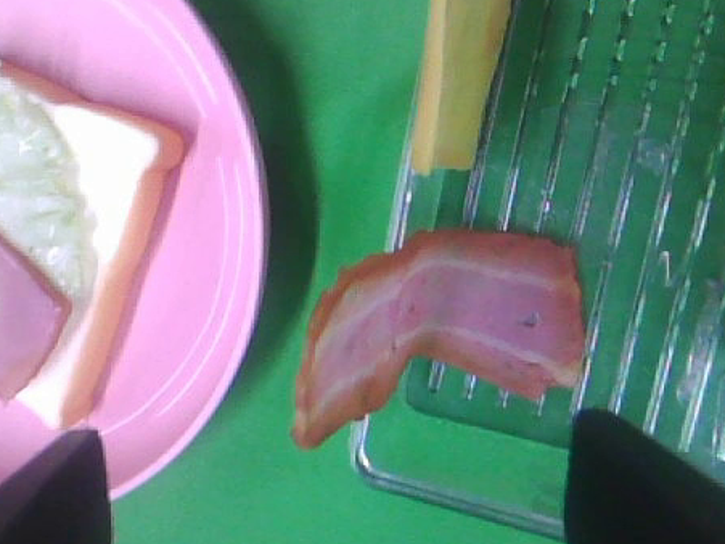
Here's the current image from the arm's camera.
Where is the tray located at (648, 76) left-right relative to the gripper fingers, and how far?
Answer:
Roughly 0.099 m to the right for the tray located at (648, 76).
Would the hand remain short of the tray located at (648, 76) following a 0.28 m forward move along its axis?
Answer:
nope
